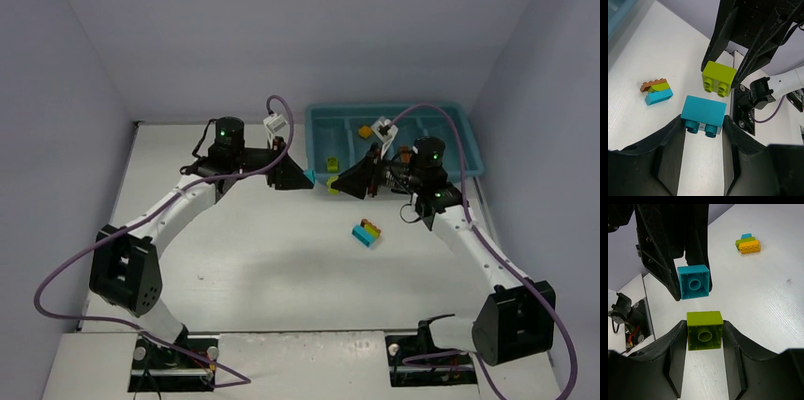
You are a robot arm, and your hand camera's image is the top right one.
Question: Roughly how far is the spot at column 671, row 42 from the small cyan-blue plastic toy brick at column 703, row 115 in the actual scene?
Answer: Close to 47.3cm.

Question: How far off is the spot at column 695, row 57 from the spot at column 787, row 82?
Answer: Looks like 31.2cm.

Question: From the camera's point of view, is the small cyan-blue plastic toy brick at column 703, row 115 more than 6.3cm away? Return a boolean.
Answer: True

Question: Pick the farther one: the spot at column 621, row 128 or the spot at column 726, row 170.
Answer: The spot at column 621, row 128, by depth.

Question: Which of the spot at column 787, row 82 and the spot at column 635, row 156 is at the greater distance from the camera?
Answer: The spot at column 787, row 82 is deeper.

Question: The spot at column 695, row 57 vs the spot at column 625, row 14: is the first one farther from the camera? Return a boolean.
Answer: True

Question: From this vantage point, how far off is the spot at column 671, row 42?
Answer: Estimated at 53.4cm.

